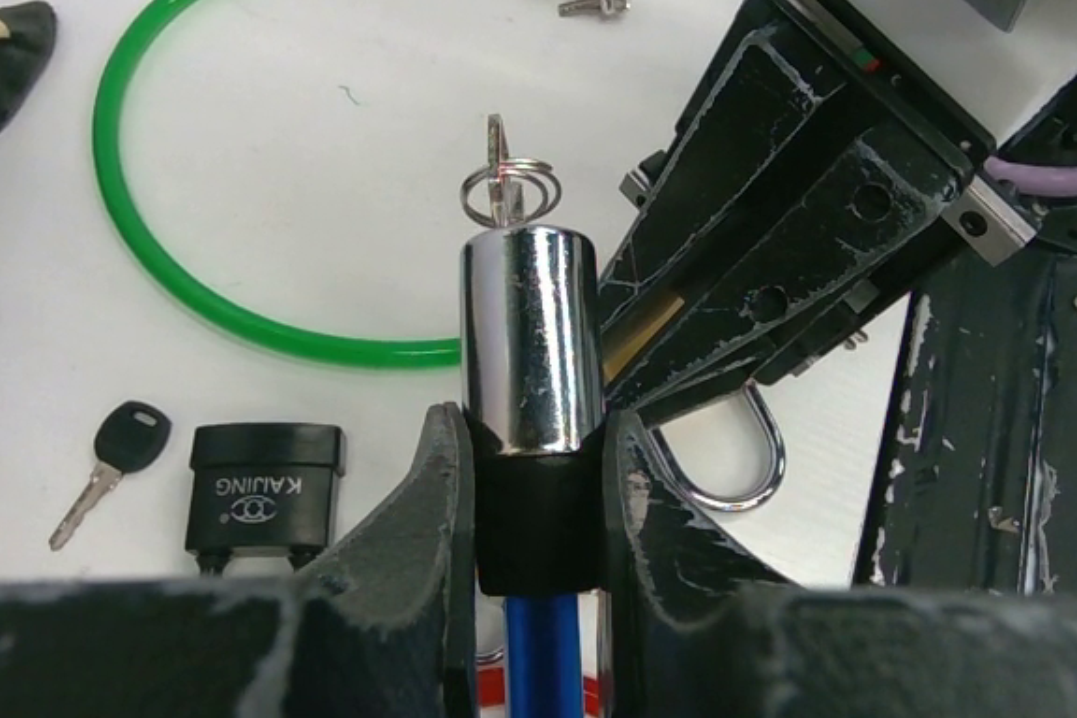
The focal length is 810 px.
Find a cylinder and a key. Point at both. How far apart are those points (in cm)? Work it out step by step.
Cylinder: pixel (531, 331), depth ≈ 13.2 cm
Key: pixel (135, 429), depth ≈ 33.0 cm
Difference across the image ≈ 17.5 cm
Depth difference = 33.0 − 13.2 = 19.8 cm
Distance = √(difference across the image² + depth difference²) = √(17.5² + 19.8²) = 26.4 cm
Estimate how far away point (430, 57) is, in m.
0.45
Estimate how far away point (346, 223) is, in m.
0.39
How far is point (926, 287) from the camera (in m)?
0.40
